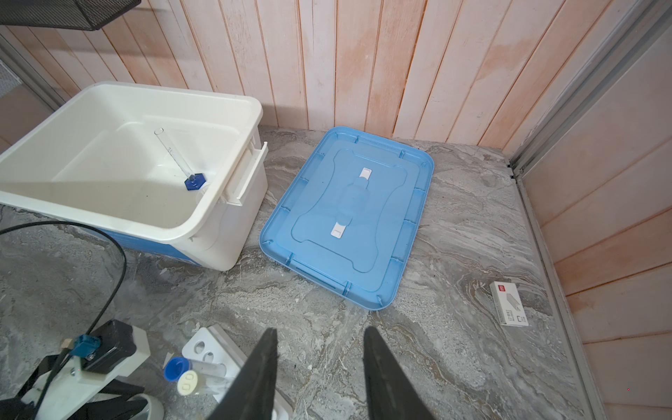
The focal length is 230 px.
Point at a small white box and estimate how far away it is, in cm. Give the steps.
Location: (505, 292)
Endpoints: (496, 308), (520, 300)
Apparent span = √((520 - 496)² + (308 - 300)²) = 25 px
Actual span ≈ 3.8 cm
Distance = focal length · actual span / apparent span = 230 · 3.8 / 25 = 35.0 cm
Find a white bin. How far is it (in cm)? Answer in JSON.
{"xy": [92, 169], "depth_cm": 41.3}
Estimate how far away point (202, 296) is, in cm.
38.1
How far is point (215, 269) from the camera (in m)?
0.386
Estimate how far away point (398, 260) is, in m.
0.386
